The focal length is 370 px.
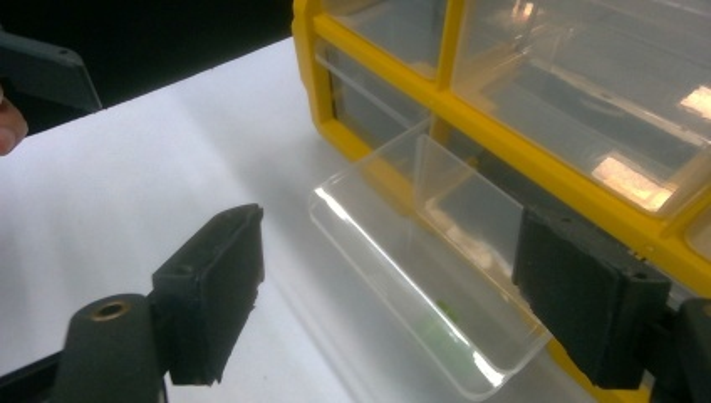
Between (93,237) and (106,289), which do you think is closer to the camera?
(106,289)

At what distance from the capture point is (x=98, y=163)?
34.6 centimetres

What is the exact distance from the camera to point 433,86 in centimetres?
20.6

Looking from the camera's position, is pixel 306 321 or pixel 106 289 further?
pixel 106 289

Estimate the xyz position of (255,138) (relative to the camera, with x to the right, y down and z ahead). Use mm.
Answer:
(-97, -62, 358)

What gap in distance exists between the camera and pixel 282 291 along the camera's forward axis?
261 mm

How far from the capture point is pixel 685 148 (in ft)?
0.409

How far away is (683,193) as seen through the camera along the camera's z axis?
5.16 inches

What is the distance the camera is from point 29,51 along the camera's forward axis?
0.150 meters

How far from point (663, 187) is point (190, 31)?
44.5 centimetres

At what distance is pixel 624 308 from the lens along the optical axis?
65 millimetres

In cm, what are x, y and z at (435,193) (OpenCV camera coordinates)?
(5.1, -0.5, 23.3)

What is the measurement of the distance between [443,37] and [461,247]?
0.132m

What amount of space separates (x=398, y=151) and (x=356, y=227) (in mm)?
64

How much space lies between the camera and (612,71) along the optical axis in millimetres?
132

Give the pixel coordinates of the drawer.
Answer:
(420, 277)

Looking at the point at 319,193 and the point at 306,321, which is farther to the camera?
the point at 306,321

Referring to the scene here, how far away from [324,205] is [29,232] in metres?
0.284
